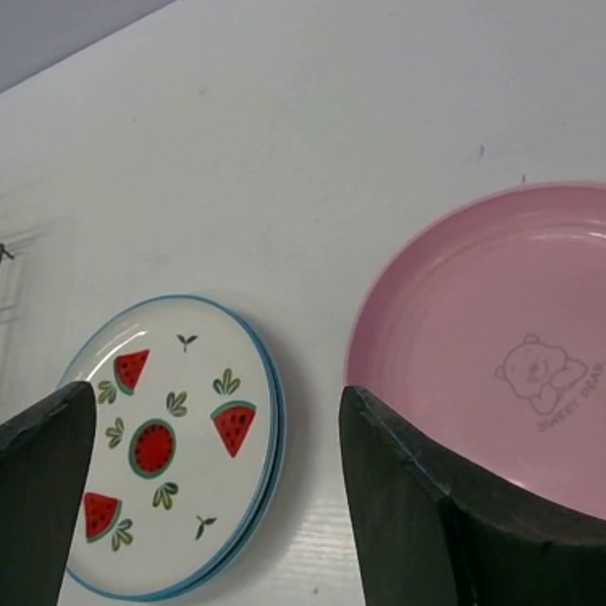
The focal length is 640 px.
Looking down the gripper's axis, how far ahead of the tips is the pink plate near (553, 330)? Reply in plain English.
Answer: Roughly 129 mm.
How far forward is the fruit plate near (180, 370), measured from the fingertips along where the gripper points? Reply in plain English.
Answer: Estimated 182 mm.
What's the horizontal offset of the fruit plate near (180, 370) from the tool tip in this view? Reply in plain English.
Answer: Probably 38 mm to the left.
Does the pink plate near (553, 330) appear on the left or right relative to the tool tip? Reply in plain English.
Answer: Right, judging by the image.
